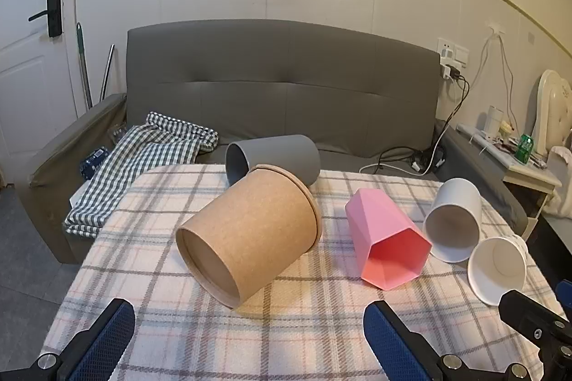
Question: Which one is closer up, the grey cup near column 295, row 153 or the checked cloth near column 160, row 141?
Answer: That would be the grey cup.

Question: How wide should I open the fingers to get around the brown paper cup near column 264, row 221? Use millimetres.
Answer: I'd say 71 mm.

Question: What does the brown paper cup near column 264, row 221 measure lengthwise? Use millimetres.
Answer: It's about 118 mm long.

Question: I want to know how far the brown paper cup near column 264, row 221 is from the camera. Use millimetres.
Answer: Close to 191 mm.

Question: Distance from the grey cup near column 295, row 153 to the plain white cup near column 454, row 216? Use millimetres.
Answer: My estimate is 209 mm.

